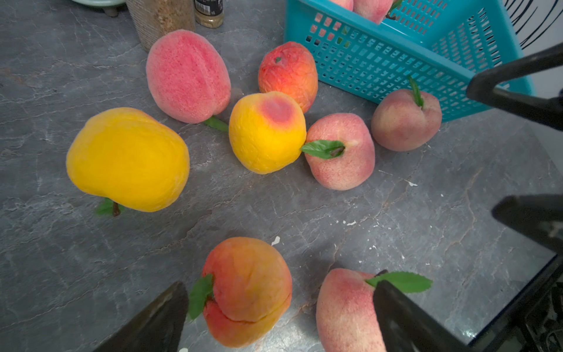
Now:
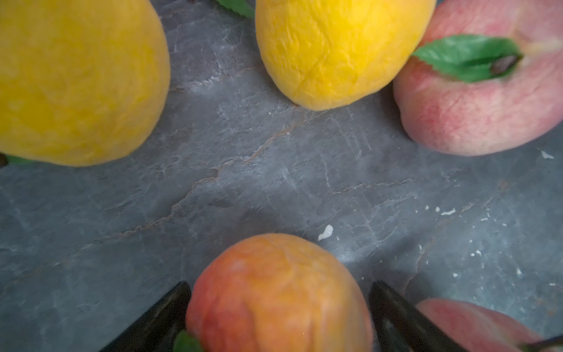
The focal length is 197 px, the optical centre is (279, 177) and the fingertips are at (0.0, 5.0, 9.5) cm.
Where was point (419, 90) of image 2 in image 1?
[311, 161]
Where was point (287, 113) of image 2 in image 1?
[249, 175]
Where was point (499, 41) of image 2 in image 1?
[335, 142]
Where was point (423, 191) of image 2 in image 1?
[334, 212]
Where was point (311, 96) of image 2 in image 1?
[257, 169]
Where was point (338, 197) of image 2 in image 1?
[281, 219]
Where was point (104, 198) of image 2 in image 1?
[150, 230]
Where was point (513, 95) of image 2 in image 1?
[344, 163]
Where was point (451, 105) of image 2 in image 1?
[323, 168]
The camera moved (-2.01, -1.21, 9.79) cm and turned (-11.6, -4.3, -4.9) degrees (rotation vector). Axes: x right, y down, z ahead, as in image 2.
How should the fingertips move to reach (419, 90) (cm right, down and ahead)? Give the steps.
Same point in image 1: (311, 161)
Lens distortion: small
Corrected for the turn = (311, 161) rotated by (11.6, 4.3, 4.9) degrees = (331, 123)
Shift in x = 331 - 419 = -88 px
Pixels from centre = 331 - 279 = 52 px
Depth = (focal length × move right - pixels from centre × move ahead) / shift = (197 × (-2.01) - 52 × 9.79) / (-88) = (-395.97 - 509.08) / (-88) = -905.05 / (-88) = 10.3 cm
Right of the camera ≈ 7.3 cm
Down from the camera ≈ -4.3 cm
Offset = (right, down, depth) - fingertips = (7.3, -4.3, 10.3) - (0.0, 5.0, 9.5) = (7.3, -9.3, 0.8) cm
Between the fingers? no
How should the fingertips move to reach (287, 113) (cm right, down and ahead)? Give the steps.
Same point in image 1: (249, 175)
Lens distortion: small
Corrected for the turn = (249, 175) rotated by (11.6, 4.3, 4.9) degrees = (265, 133)
Shift in x = 265 - 287 = -22 px
Pixels from centre = 265 - 279 = -14 px
Depth = (focal length × move right - pixels from centre × move ahead) / shift = (197 × (-2.01) - (-14) × 9.79) / (-22) = (-395.97 - (-137.06)) / (-22) = -258.91 / (-22) = 11.8 cm
Right of the camera ≈ 0.5 cm
Down from the camera ≈ -3.6 cm
Offset = (right, down, depth) - fingertips = (0.5, -3.6, 11.8) - (0.0, 5.0, 9.5) = (0.5, -8.6, 2.3) cm
Between the fingers? no
